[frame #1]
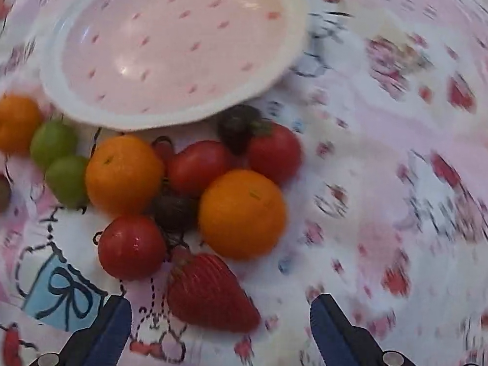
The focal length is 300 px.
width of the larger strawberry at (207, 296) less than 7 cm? yes
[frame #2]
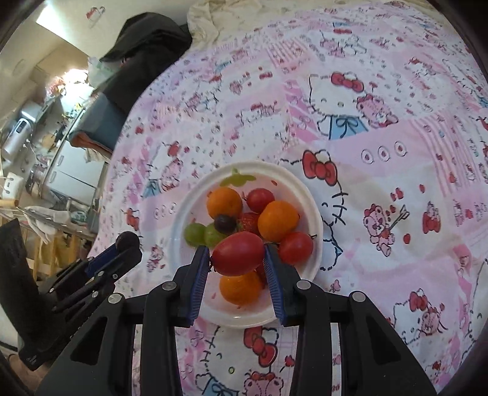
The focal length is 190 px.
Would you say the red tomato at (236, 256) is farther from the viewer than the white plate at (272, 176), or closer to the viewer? closer
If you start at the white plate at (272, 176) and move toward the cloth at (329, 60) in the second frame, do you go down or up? up
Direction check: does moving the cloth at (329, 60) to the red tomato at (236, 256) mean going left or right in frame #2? left
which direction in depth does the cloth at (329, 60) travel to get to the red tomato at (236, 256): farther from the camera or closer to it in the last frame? closer
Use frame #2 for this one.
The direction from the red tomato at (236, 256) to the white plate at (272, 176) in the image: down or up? up
